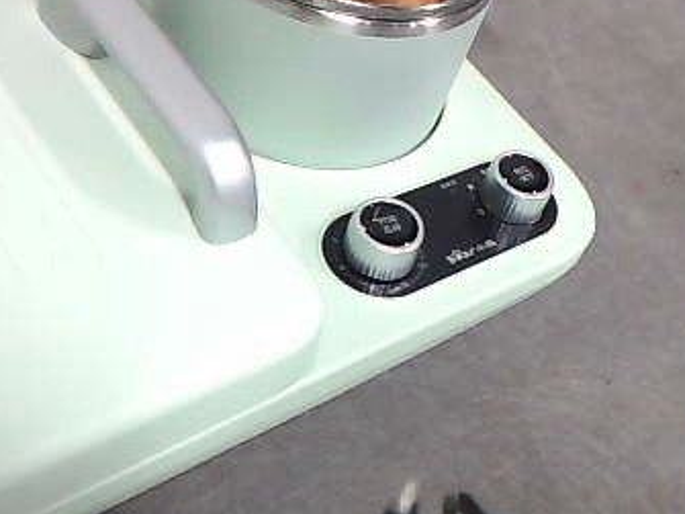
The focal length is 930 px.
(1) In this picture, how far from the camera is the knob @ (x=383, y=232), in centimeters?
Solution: 40.7 cm
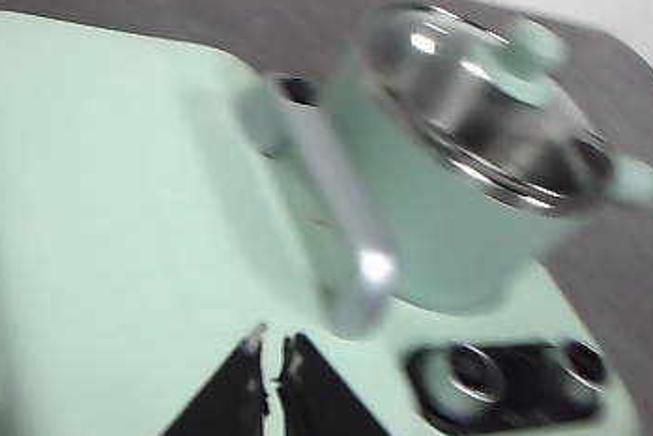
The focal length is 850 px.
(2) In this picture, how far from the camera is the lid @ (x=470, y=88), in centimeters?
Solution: 44.4 cm
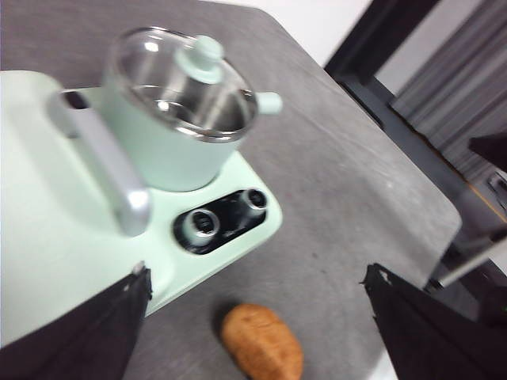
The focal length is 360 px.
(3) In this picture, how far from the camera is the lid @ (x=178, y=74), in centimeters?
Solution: 35.4 cm
